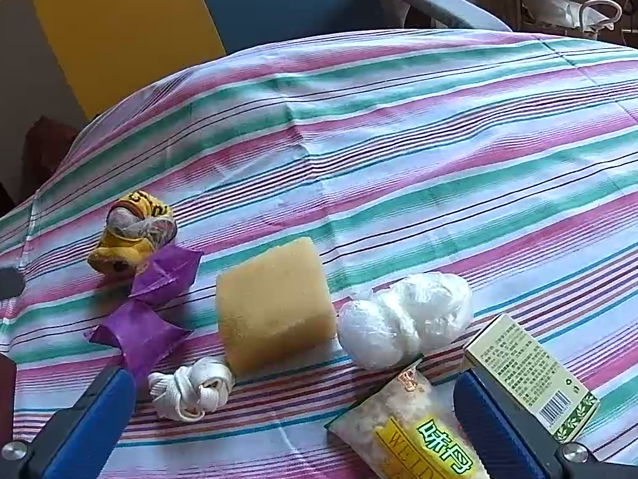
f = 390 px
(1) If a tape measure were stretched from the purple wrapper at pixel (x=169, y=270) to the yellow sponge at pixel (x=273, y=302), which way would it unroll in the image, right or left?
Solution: Right.
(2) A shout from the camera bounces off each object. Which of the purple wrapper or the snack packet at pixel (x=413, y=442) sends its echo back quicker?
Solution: The snack packet.
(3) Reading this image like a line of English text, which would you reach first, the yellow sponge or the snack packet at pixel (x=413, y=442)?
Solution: The yellow sponge.
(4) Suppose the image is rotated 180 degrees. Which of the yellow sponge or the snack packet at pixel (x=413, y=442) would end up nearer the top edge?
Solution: The snack packet.
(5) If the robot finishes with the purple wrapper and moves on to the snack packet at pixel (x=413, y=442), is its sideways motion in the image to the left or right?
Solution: Right.
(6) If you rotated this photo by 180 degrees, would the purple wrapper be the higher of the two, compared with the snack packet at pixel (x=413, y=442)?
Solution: No.
